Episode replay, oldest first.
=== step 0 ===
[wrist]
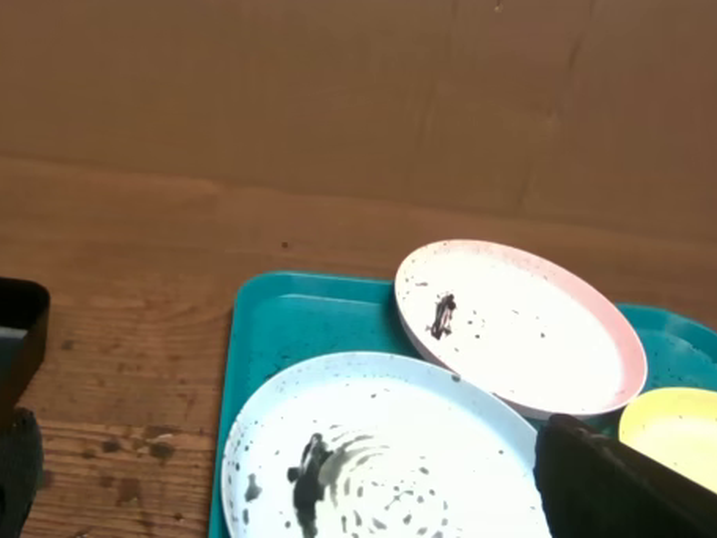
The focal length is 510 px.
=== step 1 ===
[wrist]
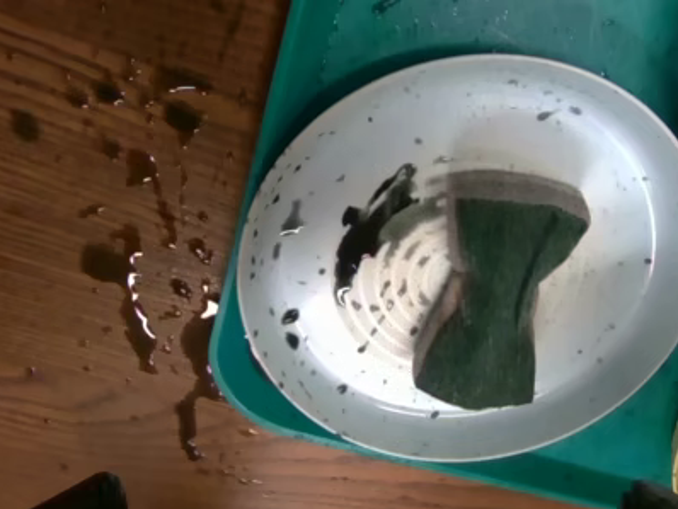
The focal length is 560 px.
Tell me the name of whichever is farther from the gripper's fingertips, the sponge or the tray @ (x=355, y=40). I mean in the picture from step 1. tray
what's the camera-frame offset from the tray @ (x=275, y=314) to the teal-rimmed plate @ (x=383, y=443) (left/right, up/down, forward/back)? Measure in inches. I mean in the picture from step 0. 2.6 to the right, then 2.6 down, then 3.8 back
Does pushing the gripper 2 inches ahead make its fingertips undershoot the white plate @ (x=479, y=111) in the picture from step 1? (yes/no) Yes
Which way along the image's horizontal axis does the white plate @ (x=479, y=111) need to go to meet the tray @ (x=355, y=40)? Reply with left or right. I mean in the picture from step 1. left
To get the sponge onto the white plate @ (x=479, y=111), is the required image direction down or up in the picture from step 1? up
